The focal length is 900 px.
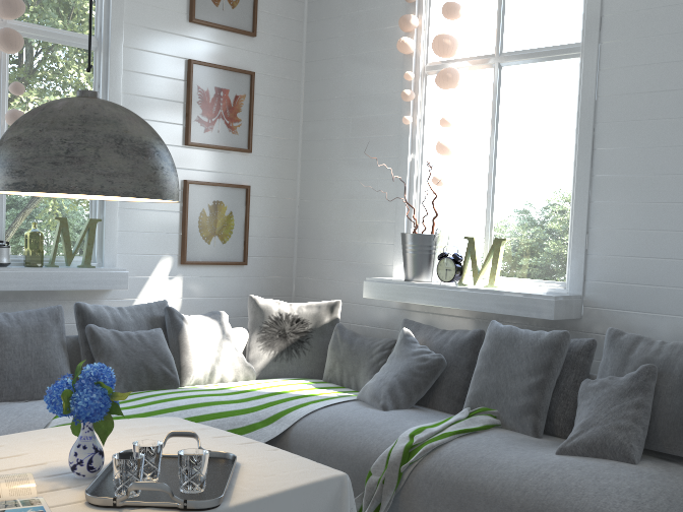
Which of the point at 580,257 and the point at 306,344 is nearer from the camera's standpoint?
the point at 580,257

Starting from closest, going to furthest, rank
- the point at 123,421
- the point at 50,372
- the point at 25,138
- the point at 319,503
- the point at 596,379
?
1. the point at 25,138
2. the point at 319,503
3. the point at 123,421
4. the point at 596,379
5. the point at 50,372

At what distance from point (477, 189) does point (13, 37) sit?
290 centimetres

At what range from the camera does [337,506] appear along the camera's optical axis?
2934 mm

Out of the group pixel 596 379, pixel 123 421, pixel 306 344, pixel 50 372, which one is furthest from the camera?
pixel 306 344

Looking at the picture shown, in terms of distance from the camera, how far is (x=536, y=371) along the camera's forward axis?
460 centimetres

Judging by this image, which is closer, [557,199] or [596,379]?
[596,379]

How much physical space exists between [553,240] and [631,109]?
89 cm

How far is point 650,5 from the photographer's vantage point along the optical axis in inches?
192

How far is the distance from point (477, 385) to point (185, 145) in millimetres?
2694

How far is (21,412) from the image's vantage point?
4.46 m

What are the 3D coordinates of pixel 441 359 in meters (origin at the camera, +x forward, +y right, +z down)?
(5.11, 0.57, 0.59)

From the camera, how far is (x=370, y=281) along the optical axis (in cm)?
594

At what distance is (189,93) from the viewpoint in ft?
20.2

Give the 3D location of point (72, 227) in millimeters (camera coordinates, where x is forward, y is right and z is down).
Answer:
(5728, -1699, -182)

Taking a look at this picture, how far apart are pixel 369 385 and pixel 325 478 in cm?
225

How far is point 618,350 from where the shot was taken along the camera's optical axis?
14.7 ft

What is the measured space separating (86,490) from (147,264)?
355 centimetres

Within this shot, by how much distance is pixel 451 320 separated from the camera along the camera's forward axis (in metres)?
5.82

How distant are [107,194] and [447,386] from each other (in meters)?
2.98

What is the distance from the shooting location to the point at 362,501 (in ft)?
13.9

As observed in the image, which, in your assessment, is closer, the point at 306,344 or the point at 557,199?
the point at 557,199

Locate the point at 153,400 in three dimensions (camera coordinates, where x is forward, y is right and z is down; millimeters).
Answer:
(4914, -1025, 793)
